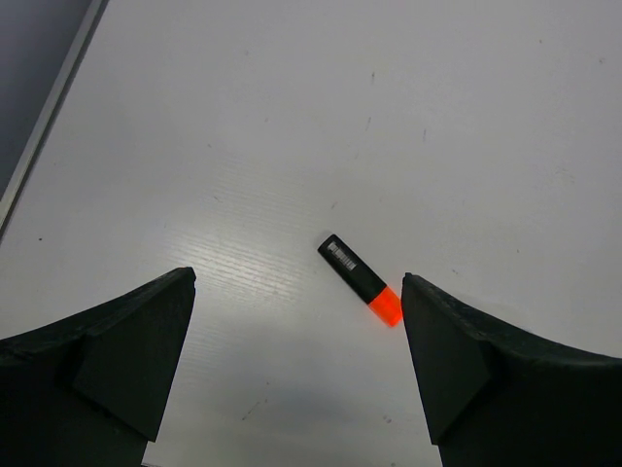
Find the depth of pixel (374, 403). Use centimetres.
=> 36.0 cm
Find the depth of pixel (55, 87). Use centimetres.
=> 39.1 cm
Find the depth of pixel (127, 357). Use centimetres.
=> 9.7 cm
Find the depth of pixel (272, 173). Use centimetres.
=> 38.9 cm
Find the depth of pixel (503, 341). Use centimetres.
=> 7.9 cm
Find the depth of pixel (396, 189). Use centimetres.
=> 40.3 cm
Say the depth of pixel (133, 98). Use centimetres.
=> 38.6 cm
